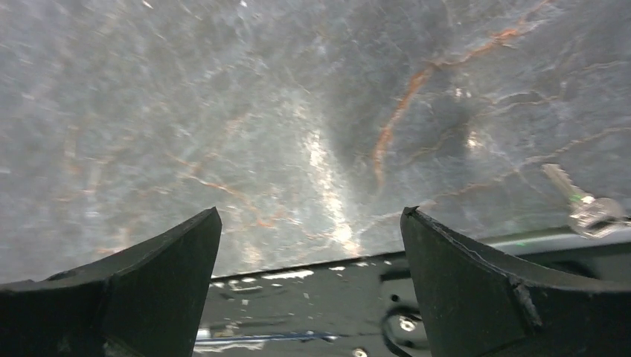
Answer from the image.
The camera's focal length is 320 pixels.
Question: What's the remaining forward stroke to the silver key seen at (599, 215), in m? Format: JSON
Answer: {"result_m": 0.02}

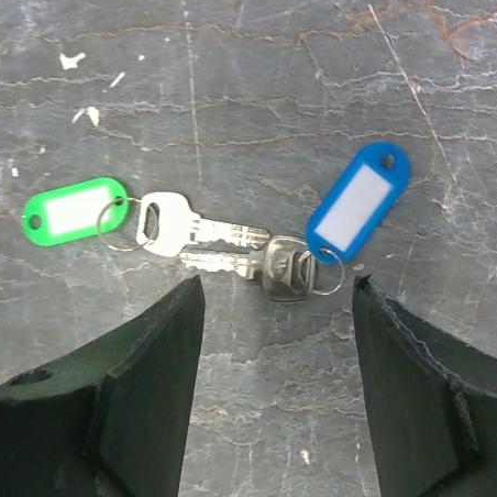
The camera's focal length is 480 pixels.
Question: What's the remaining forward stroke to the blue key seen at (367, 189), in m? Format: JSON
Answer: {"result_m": 0.04}

